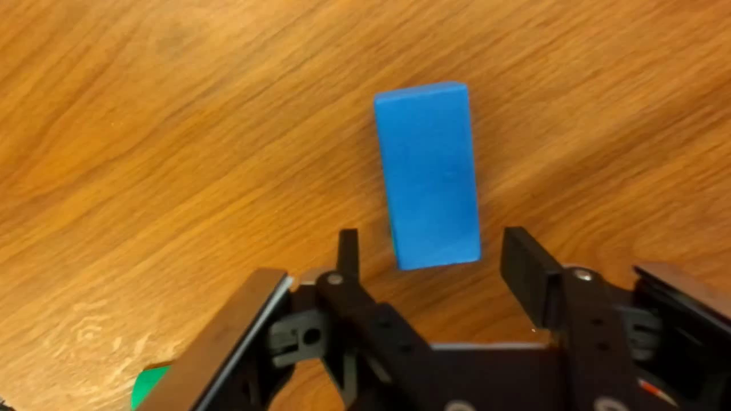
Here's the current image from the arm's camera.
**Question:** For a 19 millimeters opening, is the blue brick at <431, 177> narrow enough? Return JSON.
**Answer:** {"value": false}

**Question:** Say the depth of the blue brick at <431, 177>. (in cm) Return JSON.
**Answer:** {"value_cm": 15.2}

